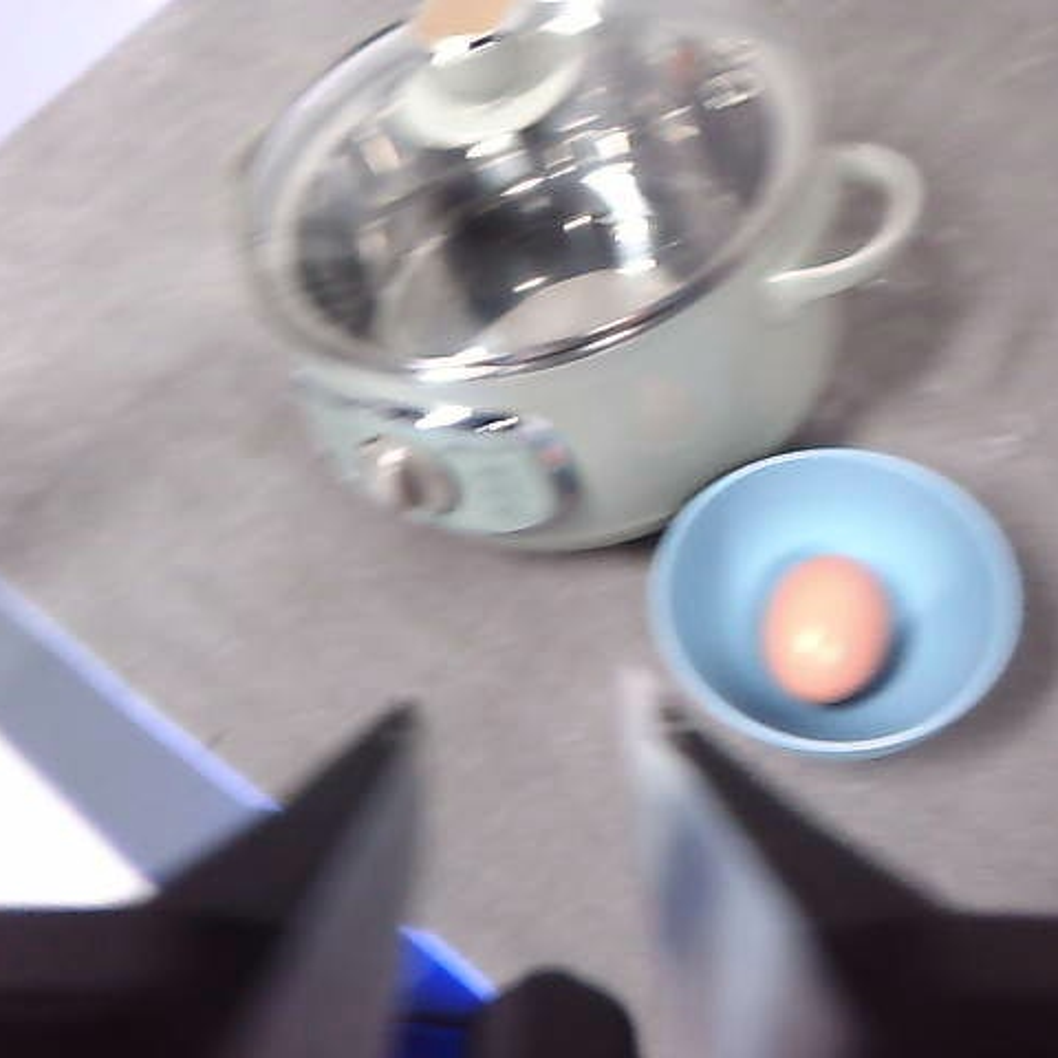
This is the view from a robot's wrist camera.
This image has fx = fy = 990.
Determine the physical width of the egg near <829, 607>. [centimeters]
I'd put it at 4.6 cm.
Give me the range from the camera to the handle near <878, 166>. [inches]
Looks like 14.3 in.
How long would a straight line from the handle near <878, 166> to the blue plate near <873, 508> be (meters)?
approx 0.126 m
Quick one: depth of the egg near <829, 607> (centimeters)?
It's roughly 36.6 cm from the lens.
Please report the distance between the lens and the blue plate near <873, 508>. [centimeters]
Maybe 38.6 cm.
